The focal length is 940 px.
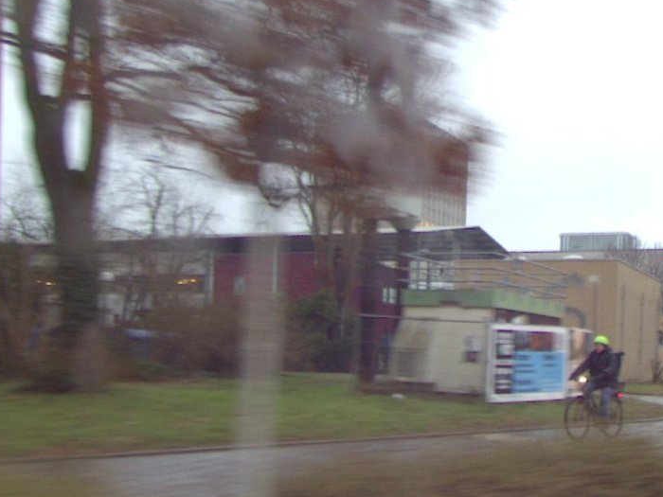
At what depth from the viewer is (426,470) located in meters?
7.00

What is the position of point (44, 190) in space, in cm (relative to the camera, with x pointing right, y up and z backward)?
(-527, 98, -1829)

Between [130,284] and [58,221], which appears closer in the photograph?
[58,221]

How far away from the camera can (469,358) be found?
2083 cm

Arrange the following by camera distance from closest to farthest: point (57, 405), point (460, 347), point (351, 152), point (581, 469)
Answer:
point (351, 152) → point (581, 469) → point (57, 405) → point (460, 347)

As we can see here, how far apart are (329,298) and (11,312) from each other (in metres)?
24.7

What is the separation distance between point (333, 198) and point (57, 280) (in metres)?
12.1

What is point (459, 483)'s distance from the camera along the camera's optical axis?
270 inches

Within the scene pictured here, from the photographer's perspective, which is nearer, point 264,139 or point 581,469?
point 264,139

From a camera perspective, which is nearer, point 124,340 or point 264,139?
point 264,139

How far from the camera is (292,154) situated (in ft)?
19.7

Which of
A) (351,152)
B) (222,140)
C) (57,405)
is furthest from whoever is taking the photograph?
(57,405)

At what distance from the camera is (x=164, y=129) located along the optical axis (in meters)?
5.94

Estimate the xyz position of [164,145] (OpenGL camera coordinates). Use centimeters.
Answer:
(-103, 61, -614)

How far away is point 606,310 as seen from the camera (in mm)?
43308

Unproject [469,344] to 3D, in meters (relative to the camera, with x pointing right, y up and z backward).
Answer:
(3.12, -2.05, -20.86)

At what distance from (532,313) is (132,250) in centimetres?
1059

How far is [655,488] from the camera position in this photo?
7.81m

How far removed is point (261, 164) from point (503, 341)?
15627 mm

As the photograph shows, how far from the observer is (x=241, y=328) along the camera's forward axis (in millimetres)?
29445

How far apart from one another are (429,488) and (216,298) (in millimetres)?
24407

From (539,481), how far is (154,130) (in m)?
3.65

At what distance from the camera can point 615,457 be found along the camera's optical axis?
25.2 feet
